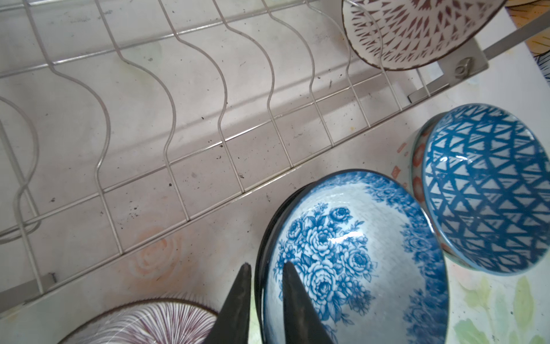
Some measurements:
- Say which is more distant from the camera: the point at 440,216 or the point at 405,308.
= point at 440,216
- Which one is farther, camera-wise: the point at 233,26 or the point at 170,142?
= point at 233,26
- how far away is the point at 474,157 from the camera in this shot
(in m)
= 0.181
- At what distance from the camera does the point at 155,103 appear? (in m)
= 0.166
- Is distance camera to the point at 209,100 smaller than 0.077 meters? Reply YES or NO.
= NO.
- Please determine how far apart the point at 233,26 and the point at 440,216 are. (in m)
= 0.264
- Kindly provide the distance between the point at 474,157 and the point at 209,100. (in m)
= 0.253
